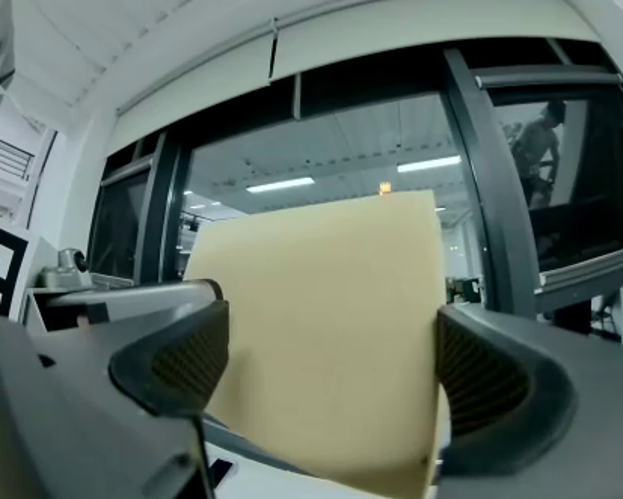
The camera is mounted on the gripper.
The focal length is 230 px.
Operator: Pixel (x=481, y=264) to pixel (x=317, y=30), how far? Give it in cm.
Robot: 130.1
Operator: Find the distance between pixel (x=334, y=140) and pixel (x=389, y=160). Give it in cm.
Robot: 95.0
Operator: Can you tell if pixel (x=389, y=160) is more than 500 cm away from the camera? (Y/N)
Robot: N
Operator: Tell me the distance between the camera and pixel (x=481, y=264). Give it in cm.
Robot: 72.5
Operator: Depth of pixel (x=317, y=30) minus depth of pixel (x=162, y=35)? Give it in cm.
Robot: -16.8
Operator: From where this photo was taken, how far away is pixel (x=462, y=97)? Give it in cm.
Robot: 59.4
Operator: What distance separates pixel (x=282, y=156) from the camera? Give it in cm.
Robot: 310.3
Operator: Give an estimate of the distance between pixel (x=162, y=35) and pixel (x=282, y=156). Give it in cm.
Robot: 223.5
